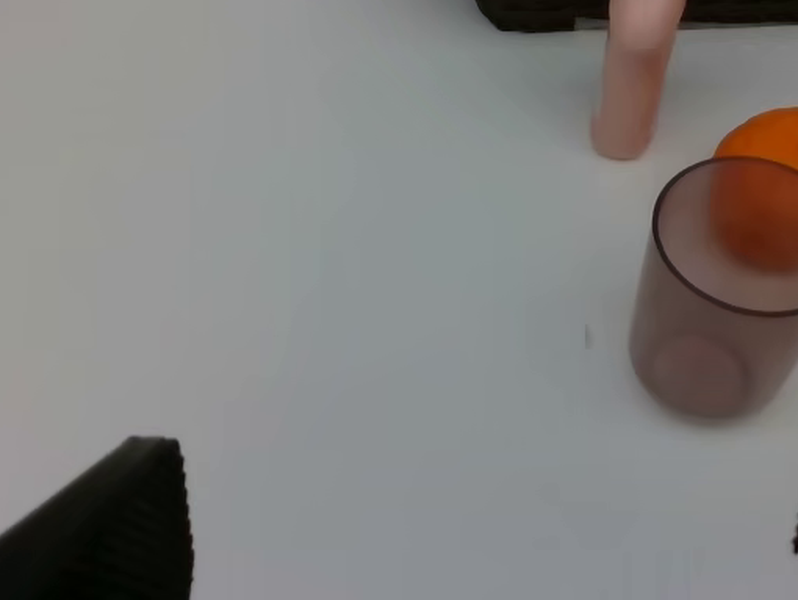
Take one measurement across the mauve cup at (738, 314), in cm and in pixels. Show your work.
True size ≈ 10.4 cm
Edge pixels: (718, 417), (770, 162)
Apparent size = √((770 - 718)² + (417 - 162)²) = 260 px
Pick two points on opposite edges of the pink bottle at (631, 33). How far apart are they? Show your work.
True size ≈ 2.9 cm
Edge pixels: (609, 28), (671, 43)
Apparent size = √((671 - 609)² + (43 - 28)²) = 64 px
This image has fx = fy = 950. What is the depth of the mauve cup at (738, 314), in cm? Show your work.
Depth = focal length · true size / apparent size = 950 · 10.4 / 260 = 38.0 cm
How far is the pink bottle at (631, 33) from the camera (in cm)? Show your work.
Depth = focal length · true size / apparent size = 950 · 2.9 / 64 = 43.0 cm
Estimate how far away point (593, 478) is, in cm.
38.9
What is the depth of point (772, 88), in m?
0.52
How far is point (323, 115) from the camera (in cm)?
50.4
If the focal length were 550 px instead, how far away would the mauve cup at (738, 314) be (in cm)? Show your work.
Depth = focal length · true size / apparent size = 550 · 10.4 / 260 = 22.0 cm
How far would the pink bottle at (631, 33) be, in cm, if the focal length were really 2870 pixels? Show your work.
Depth = focal length · true size / apparent size = 2870 · 2.9 / 64 = 130.0 cm
